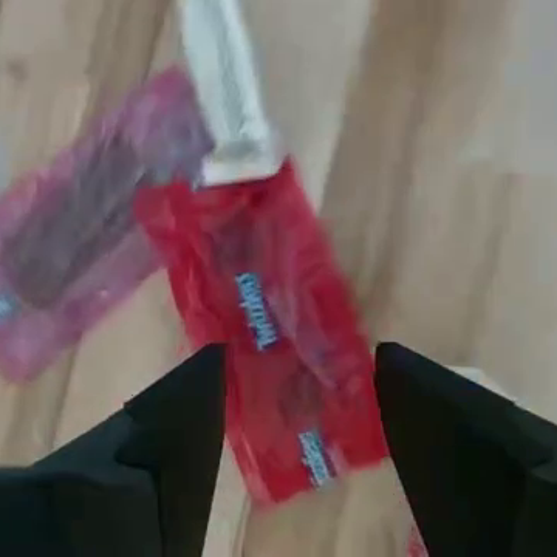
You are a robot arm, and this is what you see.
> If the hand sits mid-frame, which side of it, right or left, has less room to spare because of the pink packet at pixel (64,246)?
left
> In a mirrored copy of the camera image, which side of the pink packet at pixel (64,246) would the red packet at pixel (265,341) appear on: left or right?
left
